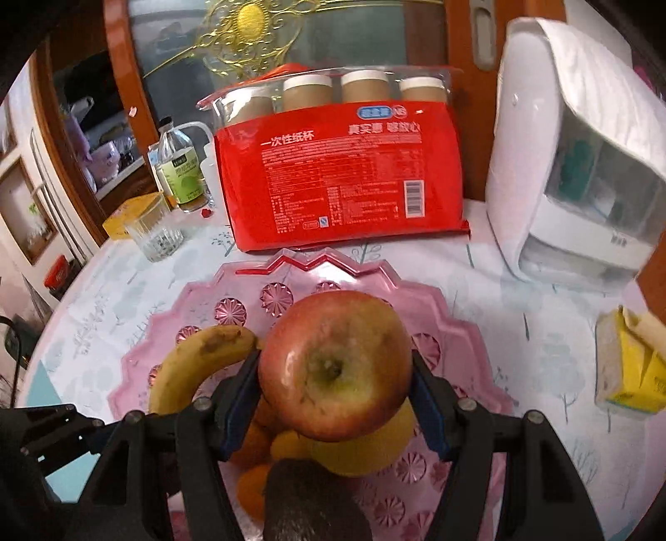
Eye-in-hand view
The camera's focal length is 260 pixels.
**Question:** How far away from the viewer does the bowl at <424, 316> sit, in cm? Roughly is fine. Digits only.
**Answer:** 17

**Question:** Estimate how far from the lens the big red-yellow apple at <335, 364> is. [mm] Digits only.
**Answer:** 88

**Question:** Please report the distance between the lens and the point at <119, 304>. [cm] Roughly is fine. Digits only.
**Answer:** 29

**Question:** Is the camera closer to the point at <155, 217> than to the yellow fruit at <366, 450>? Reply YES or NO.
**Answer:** NO

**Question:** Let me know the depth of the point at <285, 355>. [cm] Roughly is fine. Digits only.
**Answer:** 9

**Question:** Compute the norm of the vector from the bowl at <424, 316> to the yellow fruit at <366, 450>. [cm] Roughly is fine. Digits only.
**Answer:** 10

